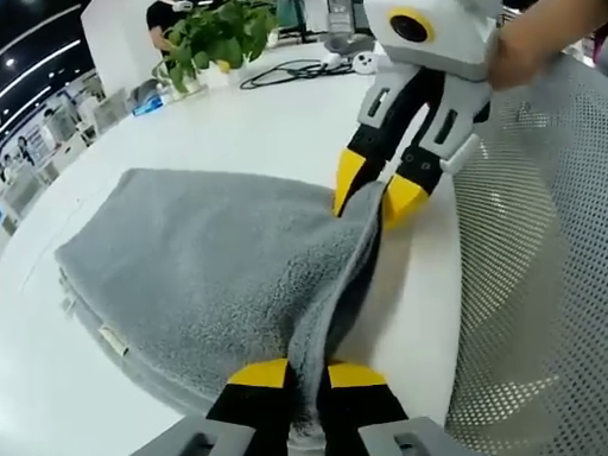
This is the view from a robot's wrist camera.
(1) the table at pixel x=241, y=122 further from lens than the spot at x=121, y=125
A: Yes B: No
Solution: B
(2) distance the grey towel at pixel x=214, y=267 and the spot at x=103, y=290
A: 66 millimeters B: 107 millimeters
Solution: B
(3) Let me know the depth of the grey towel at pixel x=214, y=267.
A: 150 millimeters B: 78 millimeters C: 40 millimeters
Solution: A
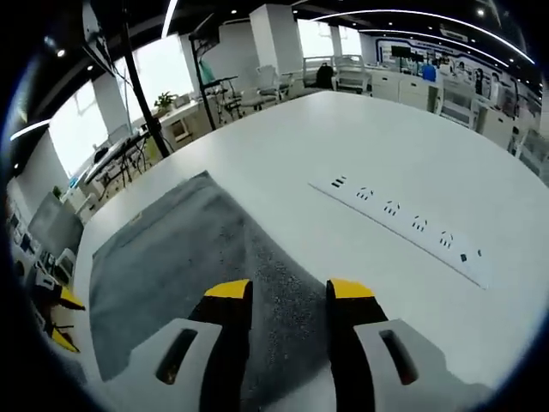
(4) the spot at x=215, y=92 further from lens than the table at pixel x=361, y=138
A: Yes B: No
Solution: A
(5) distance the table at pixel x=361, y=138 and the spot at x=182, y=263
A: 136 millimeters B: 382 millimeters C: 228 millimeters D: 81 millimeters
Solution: B
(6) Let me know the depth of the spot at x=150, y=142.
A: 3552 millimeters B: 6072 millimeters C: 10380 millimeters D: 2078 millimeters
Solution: D
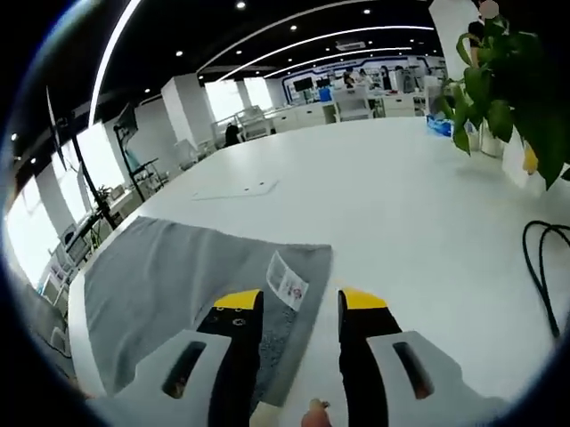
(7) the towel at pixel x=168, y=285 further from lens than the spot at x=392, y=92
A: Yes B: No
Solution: B
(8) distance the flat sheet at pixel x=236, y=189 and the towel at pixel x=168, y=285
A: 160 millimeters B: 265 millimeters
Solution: B
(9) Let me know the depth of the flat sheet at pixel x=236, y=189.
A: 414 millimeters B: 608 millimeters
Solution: A
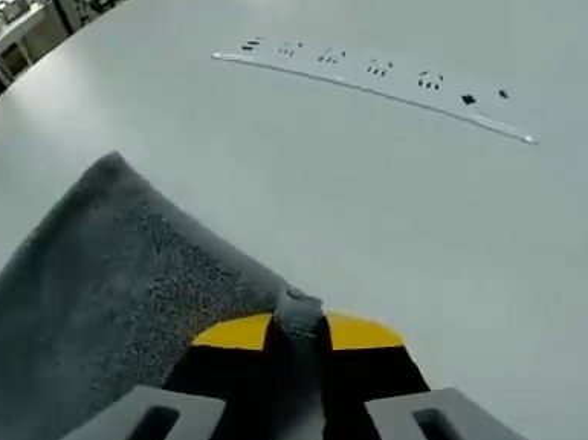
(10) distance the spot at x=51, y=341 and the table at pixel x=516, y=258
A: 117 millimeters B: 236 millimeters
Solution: B
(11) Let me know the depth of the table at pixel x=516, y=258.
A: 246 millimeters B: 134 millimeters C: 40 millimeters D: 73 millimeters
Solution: B
